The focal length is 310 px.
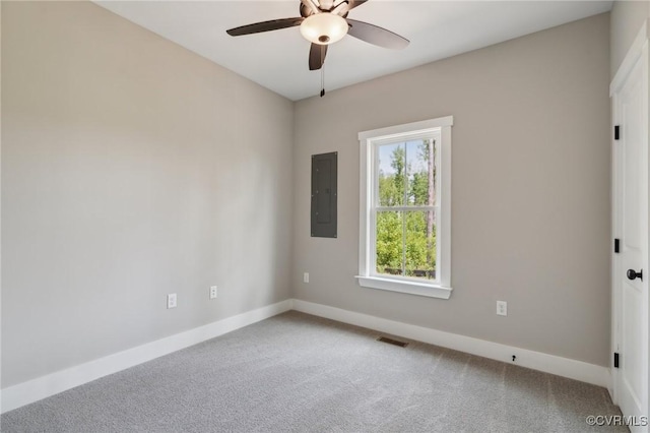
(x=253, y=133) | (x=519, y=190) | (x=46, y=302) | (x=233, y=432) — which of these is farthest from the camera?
(x=253, y=133)

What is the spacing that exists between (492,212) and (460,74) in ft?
4.28

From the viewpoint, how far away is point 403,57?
117 inches

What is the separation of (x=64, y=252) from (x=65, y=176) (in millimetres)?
523

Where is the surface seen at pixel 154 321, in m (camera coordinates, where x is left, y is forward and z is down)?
(1.46, 2.68, 0.90)

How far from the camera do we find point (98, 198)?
232cm

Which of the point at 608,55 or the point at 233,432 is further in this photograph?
the point at 608,55

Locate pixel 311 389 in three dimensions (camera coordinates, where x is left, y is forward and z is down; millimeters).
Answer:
(96, 2207, 1218)

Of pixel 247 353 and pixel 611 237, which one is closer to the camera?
pixel 611 237

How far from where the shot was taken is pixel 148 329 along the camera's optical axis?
2641 mm

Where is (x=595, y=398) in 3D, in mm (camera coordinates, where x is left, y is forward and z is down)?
(-1812, 2100, 1220)

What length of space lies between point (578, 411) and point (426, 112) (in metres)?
2.58

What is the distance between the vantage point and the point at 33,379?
79.4 inches

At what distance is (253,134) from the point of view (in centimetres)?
359

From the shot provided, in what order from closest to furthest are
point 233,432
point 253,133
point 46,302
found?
point 233,432
point 46,302
point 253,133

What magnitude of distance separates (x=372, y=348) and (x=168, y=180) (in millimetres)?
2393

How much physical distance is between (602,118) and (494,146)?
2.34ft

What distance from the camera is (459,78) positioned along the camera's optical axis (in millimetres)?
2902

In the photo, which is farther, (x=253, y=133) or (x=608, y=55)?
(x=253, y=133)

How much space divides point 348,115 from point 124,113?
87.1 inches

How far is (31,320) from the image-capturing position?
2014 mm

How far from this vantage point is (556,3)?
2205 mm

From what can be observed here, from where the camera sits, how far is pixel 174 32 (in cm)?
263
